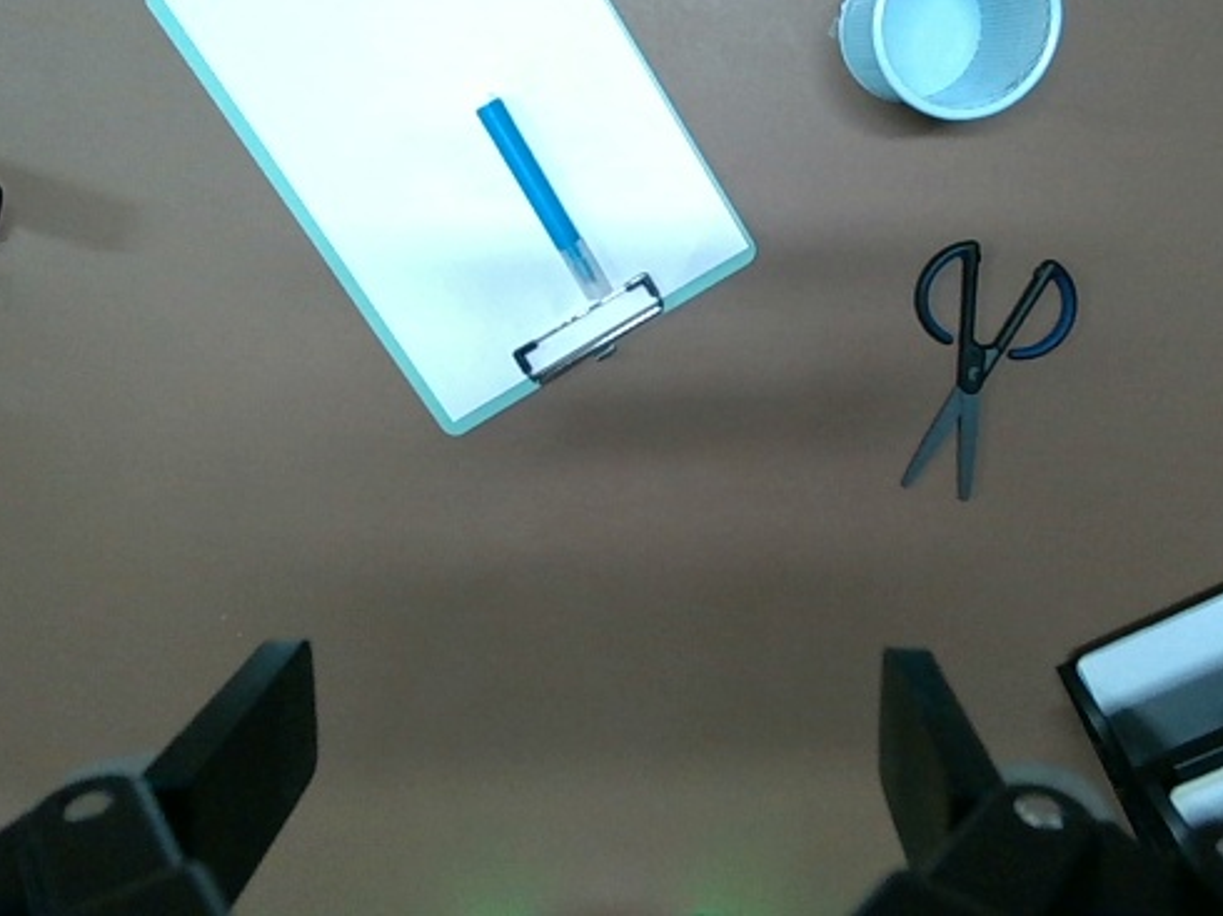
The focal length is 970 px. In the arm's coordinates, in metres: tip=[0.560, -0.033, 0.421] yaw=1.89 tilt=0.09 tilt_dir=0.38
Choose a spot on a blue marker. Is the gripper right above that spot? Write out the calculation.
Blue marker: pixel (495, 116)
Spot straight below the gripper: (640, 280)
Offset right in the picture ~ -0.080 m
Offset up in the picture ~ 0.097 m
Picture right, in the arm's axes = (cos(yaw), sin(yaw)) = (cos(1.89), sin(1.89)) = (-0.314, 0.949)
Picture up, in the arm's axes = (-sin(yaw), cos(yaw)) = (-0.949, -0.314)
Move = offset right * picture right + offset up * picture up = -0.080 * (-0.314, 0.949) + 0.097 * (-0.949, -0.314) = (-0.067, -0.106) m
Target = tip + move = (0.560, -0.033) + (-0.067, -0.106) = (0.493, -0.139) m
Distance to move = sqrt((-0.067)**2 + (-0.106)**2) = 0.125 m
Lined up (within 0.02 m)? 0.125 >= 0.02, so no
